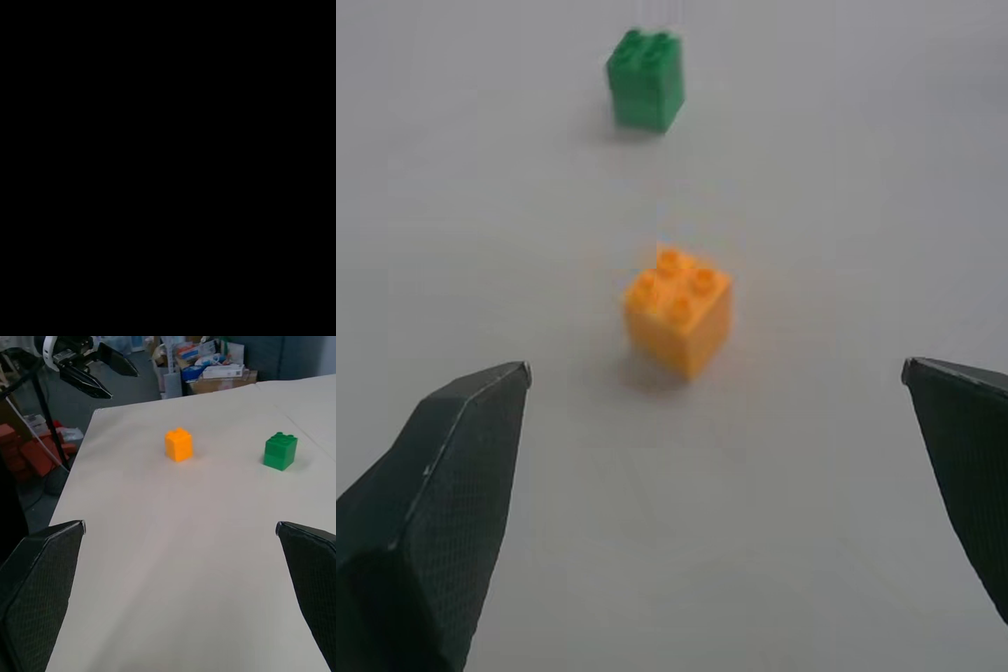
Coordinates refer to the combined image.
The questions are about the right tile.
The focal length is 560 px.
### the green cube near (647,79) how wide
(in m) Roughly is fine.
About 0.04 m.

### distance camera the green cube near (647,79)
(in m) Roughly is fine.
About 0.27 m.

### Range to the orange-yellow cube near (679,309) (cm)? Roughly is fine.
About 19 cm.

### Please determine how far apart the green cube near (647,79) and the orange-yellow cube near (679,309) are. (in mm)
About 141 mm.

